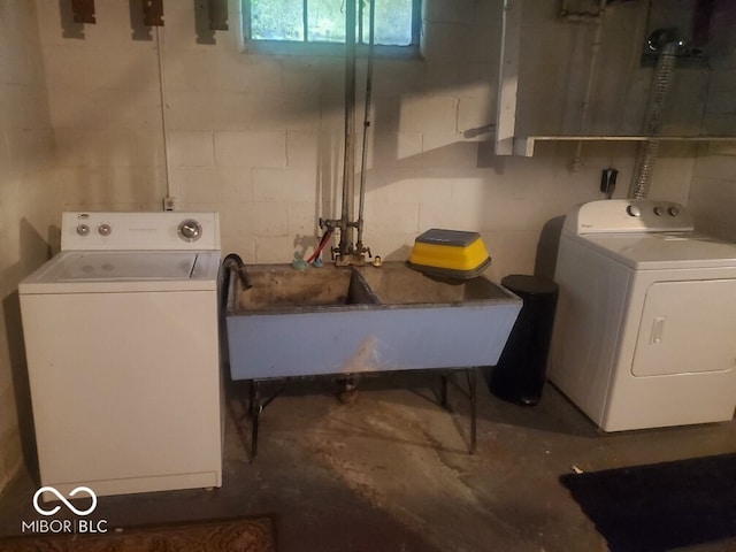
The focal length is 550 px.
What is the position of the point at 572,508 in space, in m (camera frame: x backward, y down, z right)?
(-2.03, 0.87, 0.76)

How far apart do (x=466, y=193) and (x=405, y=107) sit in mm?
538

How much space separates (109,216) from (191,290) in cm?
63

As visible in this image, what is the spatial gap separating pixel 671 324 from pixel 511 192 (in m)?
1.00

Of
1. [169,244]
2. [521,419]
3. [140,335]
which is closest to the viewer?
[140,335]

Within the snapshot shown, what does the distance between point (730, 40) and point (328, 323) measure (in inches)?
97.5

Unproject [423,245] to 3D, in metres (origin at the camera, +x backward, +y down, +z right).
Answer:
(-2.48, -0.14, 0.25)

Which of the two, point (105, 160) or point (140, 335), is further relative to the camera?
point (105, 160)

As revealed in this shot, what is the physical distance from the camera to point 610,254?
2.35 metres

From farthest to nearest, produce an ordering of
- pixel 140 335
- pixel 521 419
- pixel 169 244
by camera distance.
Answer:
pixel 521 419
pixel 169 244
pixel 140 335

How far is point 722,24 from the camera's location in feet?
8.90

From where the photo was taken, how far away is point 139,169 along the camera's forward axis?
8.16 feet

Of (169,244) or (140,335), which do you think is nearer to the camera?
(140,335)

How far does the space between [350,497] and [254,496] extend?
36 cm

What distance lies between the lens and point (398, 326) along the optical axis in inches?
80.0

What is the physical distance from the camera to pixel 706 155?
2.90m

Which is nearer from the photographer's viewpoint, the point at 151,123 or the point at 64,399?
the point at 64,399

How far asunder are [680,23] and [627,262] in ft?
4.64

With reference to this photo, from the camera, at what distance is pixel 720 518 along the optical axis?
202cm

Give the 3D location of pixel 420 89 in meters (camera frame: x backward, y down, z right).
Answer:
(-2.61, -0.89, 0.25)

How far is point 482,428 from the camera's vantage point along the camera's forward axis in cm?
251

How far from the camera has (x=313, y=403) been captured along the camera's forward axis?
8.81 feet

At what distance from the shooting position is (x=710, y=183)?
2877mm
